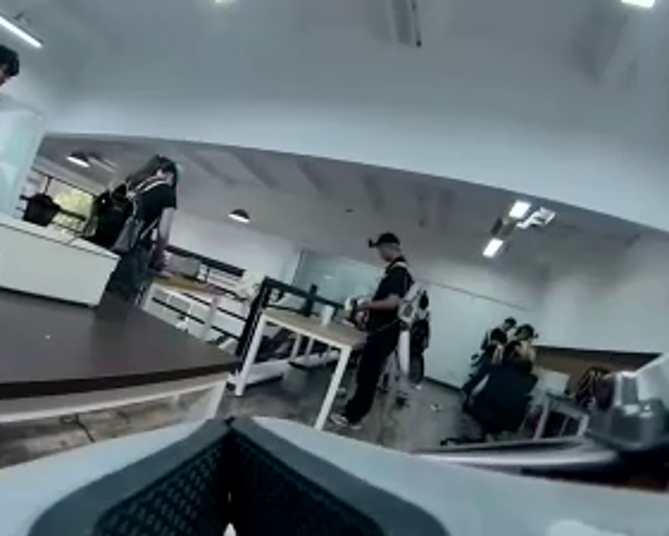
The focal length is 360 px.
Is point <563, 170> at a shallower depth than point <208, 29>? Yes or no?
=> yes
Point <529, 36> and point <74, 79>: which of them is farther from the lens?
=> point <74, 79>
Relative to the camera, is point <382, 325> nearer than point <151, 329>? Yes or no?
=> no
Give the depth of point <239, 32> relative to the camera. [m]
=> approximately 3.46 metres
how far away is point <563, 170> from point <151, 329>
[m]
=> approximately 3.12 metres
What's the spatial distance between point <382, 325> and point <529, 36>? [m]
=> approximately 2.78 metres
